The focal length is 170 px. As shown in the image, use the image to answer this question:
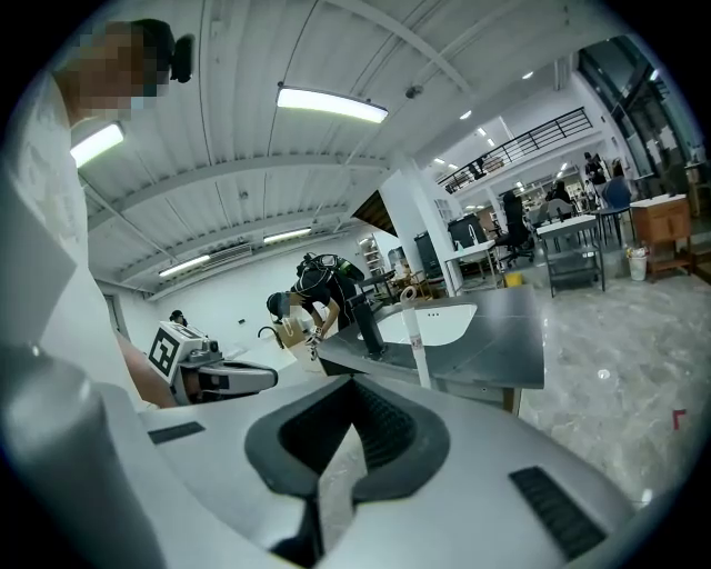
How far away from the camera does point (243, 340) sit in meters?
3.564

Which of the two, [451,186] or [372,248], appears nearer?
[372,248]

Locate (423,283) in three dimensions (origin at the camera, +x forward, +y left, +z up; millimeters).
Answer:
(2871, -1204, 130)

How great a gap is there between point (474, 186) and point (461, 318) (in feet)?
25.028

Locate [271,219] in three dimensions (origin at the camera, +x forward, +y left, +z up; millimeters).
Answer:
(3133, 1747, 1490)

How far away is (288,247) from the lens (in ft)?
13.454

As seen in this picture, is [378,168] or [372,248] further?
[372,248]

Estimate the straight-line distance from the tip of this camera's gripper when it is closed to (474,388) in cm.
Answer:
29.2

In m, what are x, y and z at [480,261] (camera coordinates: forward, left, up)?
(2.080, -1.783, 0.424)

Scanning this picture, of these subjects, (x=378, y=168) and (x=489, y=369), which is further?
(x=378, y=168)

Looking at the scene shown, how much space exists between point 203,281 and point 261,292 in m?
1.476

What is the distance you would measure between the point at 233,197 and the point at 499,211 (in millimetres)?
8040

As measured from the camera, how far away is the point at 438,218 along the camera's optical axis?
246.2 centimetres

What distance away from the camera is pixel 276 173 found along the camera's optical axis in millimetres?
2064

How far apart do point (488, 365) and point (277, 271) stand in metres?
4.483

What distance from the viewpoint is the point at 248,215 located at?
2709mm

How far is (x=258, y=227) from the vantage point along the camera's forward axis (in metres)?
3.011

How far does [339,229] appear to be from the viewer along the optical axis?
183.67 inches

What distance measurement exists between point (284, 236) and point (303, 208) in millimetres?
734

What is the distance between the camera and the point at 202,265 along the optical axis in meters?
3.119

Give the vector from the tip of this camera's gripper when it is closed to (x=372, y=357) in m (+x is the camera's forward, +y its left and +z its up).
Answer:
(0.362, -0.056, -0.138)

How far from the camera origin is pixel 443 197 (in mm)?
4210

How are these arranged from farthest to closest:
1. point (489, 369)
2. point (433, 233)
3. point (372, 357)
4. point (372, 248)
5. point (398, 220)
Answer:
point (372, 248), point (398, 220), point (433, 233), point (372, 357), point (489, 369)

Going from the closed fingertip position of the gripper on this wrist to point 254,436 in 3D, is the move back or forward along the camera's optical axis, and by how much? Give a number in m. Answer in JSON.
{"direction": "back", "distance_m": 0.060}

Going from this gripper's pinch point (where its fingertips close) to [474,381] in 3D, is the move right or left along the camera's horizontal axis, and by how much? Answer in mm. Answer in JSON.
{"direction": "right", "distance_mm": 209}

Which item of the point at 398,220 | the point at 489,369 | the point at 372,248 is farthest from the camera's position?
the point at 372,248

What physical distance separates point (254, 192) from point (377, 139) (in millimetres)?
2100
